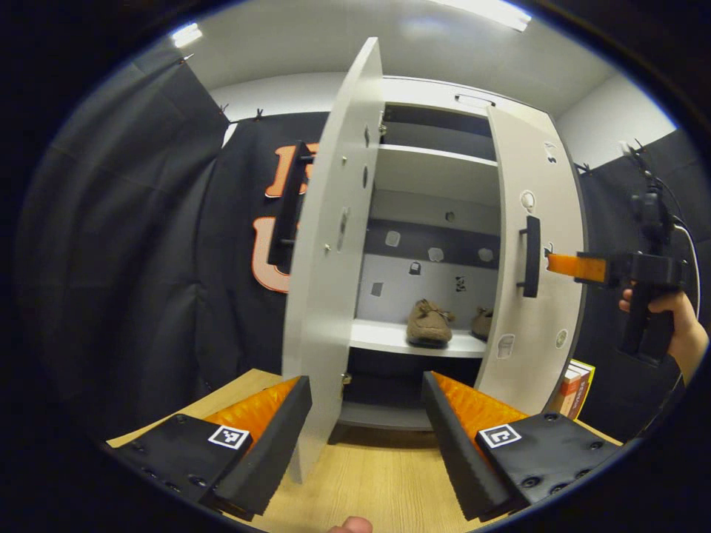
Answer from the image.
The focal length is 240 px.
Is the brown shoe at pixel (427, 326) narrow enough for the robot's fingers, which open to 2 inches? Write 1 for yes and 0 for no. 0
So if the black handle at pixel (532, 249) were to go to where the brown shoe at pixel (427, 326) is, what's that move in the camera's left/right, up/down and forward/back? Left 6.4 inches, down 6.5 inches, forward 4.3 inches.
